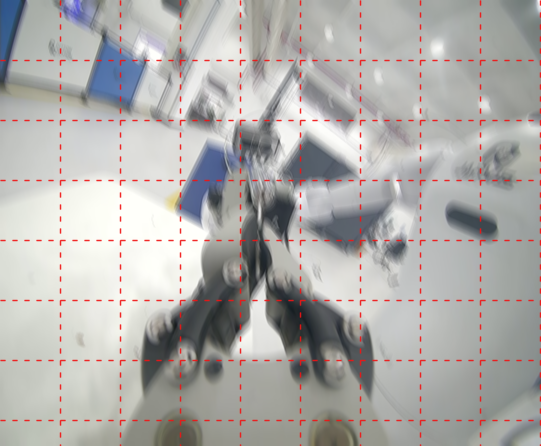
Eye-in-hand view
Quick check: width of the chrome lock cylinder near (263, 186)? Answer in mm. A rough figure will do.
roughly 18 millimeters

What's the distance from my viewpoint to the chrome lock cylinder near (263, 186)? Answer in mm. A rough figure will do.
roughly 166 millimeters

